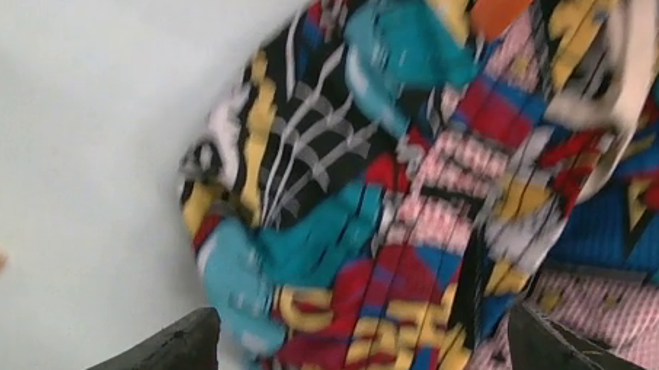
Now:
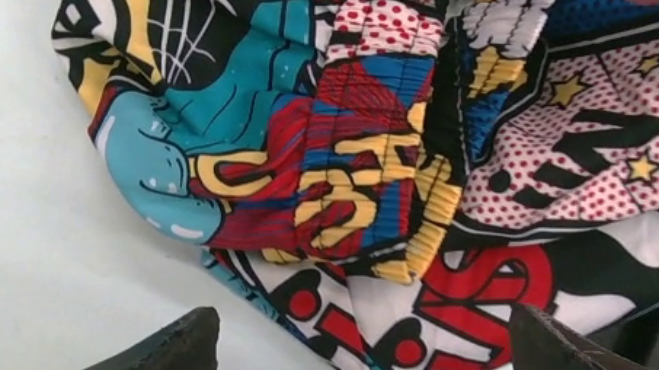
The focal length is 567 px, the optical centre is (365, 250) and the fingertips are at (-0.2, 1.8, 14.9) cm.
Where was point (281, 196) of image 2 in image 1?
[339, 337]
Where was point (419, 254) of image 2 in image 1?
out of view
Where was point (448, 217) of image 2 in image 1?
out of view
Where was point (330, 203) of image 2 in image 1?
[377, 351]
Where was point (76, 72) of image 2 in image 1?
[186, 192]
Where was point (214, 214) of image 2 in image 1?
[279, 334]
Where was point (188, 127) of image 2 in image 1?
[271, 260]
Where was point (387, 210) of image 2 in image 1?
[419, 365]
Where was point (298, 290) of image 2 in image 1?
out of view
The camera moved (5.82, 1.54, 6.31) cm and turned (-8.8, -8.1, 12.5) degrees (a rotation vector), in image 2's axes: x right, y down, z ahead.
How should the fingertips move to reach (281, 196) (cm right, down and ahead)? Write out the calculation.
Match in image 1: (339, 337)
Lens distortion: small
Without the rotation = (339, 337) rotated by (8.8, 8.1, -12.5) degrees = (429, 245)
Shift in x = 429 − 281 = 148 px
Pixels from centre = 429 − 365 = 64 px
Depth = (focal length × move right − pixels from centre × move ahead) / shift = (567 × 5.82 − 64 × 6.31) / 148 = (3299.94 − 403.84) / 148 = 2896.1 / 148 = 19.6 cm
Right of the camera = (x − centre x) × depth / focal length = (281 − 365) × 19.6 / 567 = -2.9 cm
Down from the camera = (y − centre y) × depth / focal length = (196 − 250) × 19.6 / 567 = -1.9 cm
From the fingertips = (right, down, depth) − fingertips = (-2.9, -1.9, 19.6) − (-0.2, 1.8, 14.9) = (-2.7, -3.7, 4.7) cm
Would the fingertips close on that exact spot? no
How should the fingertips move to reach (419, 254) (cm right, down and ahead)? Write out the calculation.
Match in image 1: out of view, so can't triangulate
Depth by eye ≈ 19.6 cm
Right of the camera = (x − centre x) × depth / focal length = (419 − 365) × 19.6 / 567 = 1.9 cm
Down from the camera = (y − centre y) × depth / focal length = (254 − 250) × 19.6 / 567 = 0.1 cm
From the fingertips = (right, down, depth) − fingertips = (1.9, 0.1, 19.6) − (-0.2, 1.8, 14.9) = (2.1, -1.7, 4.7) cm
Would the fingertips close on that exact spot? no
